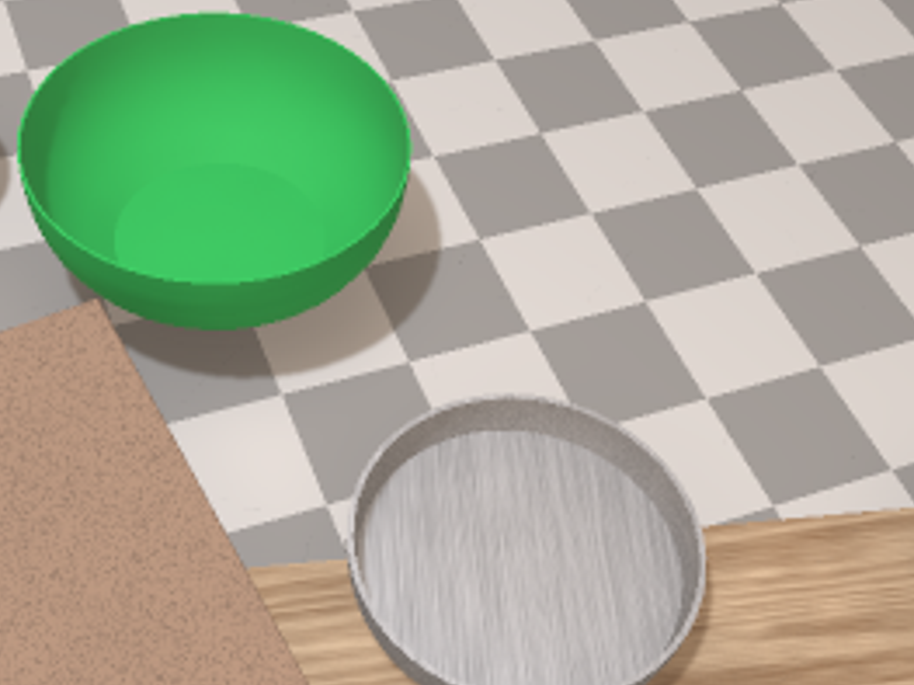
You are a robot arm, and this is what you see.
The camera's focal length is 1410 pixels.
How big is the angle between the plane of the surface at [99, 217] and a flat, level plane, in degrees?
36 degrees.
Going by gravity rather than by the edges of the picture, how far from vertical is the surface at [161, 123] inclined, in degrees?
43 degrees.
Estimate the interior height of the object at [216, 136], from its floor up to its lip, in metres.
0.05 m.
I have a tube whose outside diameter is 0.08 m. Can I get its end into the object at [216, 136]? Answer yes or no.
Yes.
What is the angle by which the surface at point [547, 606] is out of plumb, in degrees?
90 degrees.
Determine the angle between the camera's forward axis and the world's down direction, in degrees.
40 degrees.
